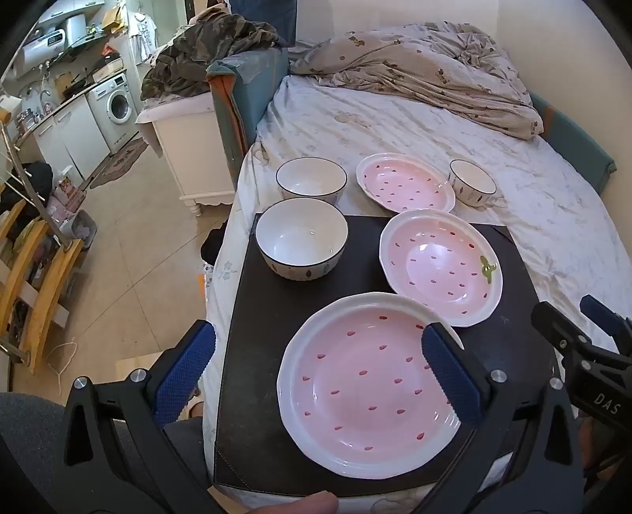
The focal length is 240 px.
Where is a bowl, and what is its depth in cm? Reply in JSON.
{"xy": [302, 239], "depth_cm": 32.7}
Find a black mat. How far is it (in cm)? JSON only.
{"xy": [253, 356], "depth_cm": 25.3}
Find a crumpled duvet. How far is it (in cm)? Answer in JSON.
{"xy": [427, 75], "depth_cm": 76.4}
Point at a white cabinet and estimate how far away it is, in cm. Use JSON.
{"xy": [186, 154], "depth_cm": 75.4}
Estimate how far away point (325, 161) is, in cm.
40.1
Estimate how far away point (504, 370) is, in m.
0.23
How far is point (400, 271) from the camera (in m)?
0.31
